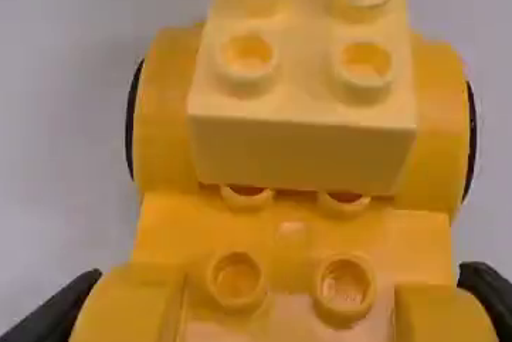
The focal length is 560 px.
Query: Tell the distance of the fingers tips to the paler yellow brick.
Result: 4 centimetres
